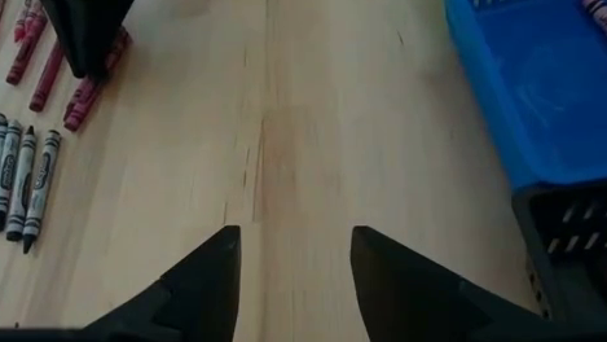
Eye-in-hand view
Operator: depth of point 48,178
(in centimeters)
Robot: 26.5 centimetres
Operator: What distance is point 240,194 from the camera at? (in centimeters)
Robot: 23.3 centimetres
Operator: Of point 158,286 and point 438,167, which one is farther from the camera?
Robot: point 438,167
